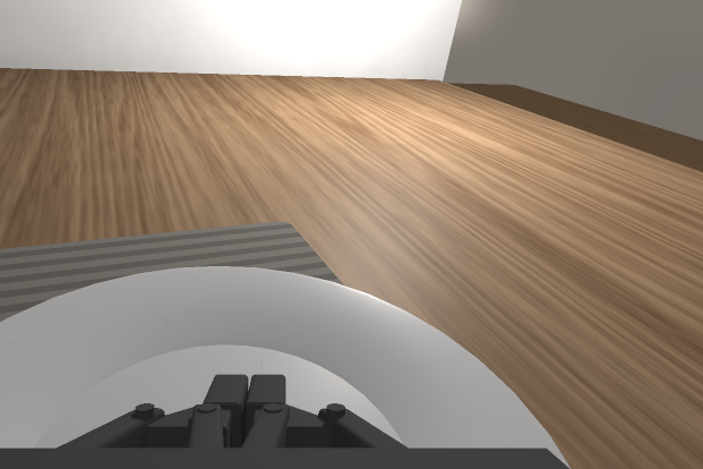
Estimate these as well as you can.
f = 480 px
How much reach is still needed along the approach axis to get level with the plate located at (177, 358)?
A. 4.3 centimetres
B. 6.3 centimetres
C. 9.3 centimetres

B. 6.3 centimetres

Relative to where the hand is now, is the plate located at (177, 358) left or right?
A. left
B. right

A. left

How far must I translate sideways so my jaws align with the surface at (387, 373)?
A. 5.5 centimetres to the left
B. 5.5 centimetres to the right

B. 5.5 centimetres to the right

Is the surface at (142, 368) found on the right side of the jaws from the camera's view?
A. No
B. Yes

A. No

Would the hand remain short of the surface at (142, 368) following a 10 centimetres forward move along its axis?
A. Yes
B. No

B. No

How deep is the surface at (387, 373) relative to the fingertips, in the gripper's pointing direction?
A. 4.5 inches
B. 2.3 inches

B. 2.3 inches

